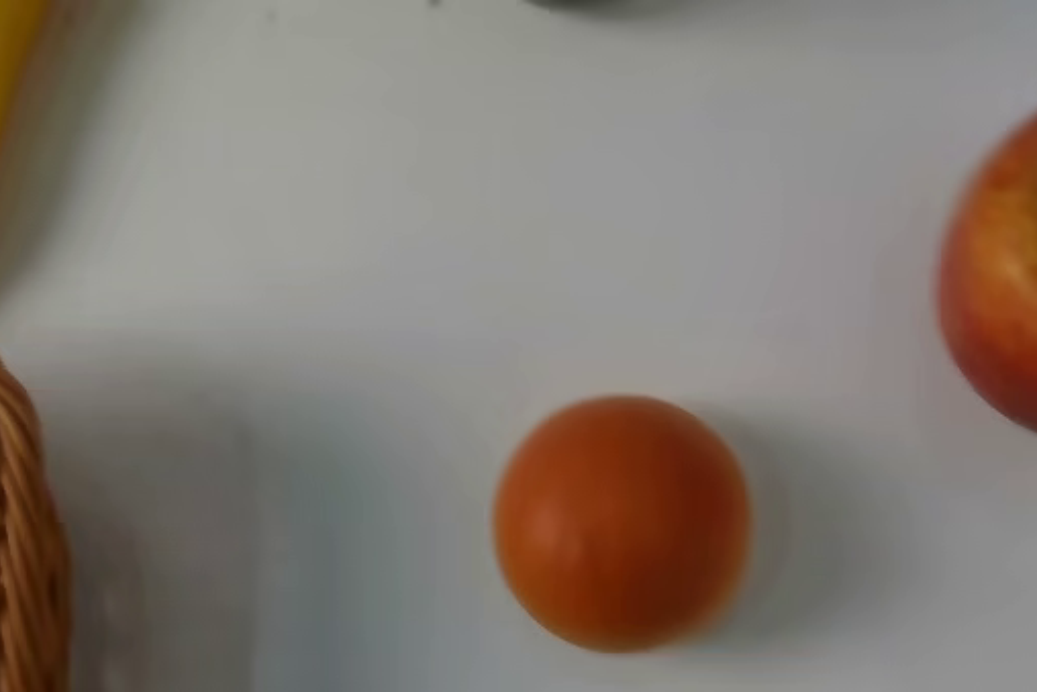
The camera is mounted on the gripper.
Prompt: For a two-finger grasp, how wide is the round orange-red fruit, in cm? Digits only.
Response: 6.8

Prompt: For this image, determine the depth of the round orange-red fruit. [cm] Digits only.
Response: 31.5

